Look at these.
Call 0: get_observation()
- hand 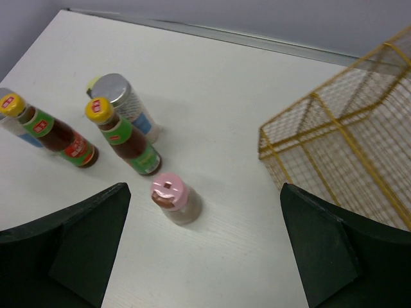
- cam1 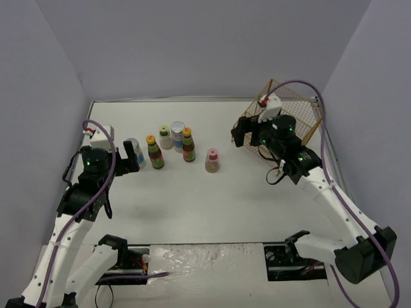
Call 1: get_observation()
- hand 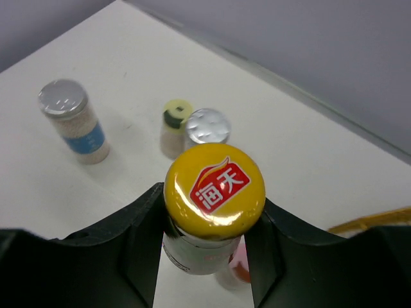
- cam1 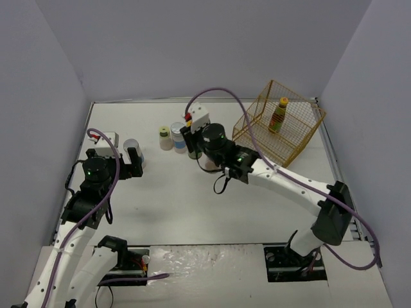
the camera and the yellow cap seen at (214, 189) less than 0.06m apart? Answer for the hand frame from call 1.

no

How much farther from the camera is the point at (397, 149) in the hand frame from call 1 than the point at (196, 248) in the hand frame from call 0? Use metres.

0.152m

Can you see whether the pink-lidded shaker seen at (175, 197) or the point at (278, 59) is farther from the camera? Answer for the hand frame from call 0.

the point at (278, 59)

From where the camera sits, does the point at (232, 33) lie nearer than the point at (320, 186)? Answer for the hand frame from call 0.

no

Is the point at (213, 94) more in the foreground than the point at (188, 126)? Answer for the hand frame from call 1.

no

